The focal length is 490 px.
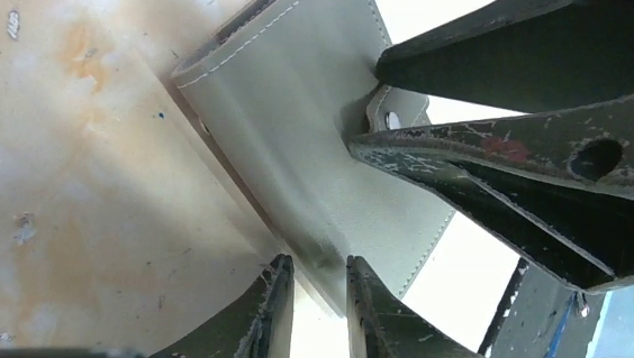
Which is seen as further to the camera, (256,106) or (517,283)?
(517,283)

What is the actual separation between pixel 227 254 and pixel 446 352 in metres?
0.08

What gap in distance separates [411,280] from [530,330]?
13.7cm

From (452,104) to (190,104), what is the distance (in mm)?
121

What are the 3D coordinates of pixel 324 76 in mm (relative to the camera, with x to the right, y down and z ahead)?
(2, -31, 150)

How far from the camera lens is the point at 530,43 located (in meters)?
0.12

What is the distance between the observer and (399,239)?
0.18 m

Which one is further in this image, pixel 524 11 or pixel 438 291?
pixel 438 291

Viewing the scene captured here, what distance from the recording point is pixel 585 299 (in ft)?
1.05

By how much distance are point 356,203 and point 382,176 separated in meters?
0.01

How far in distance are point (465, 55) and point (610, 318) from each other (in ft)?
1.09

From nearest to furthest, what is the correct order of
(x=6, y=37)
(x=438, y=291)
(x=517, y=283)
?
(x=6, y=37), (x=438, y=291), (x=517, y=283)

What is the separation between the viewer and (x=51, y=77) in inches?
4.26

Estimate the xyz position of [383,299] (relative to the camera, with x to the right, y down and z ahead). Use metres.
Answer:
(0.015, 0.027, 0.109)

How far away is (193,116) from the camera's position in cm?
13.2

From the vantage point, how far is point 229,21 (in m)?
0.14

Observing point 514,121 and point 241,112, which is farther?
point 241,112

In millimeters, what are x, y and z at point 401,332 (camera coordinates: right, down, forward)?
(16, 29, 89)

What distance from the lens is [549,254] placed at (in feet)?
0.44

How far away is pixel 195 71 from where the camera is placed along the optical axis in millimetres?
123

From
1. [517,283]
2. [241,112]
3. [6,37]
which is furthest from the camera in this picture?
[517,283]

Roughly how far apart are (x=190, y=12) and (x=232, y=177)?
0.05 meters

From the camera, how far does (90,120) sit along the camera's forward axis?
114 mm
